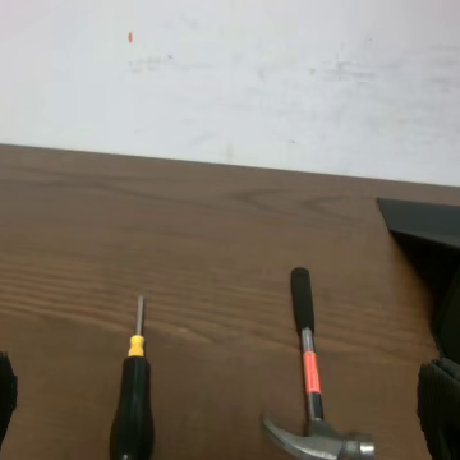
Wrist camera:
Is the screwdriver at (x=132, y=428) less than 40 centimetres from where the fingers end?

Yes

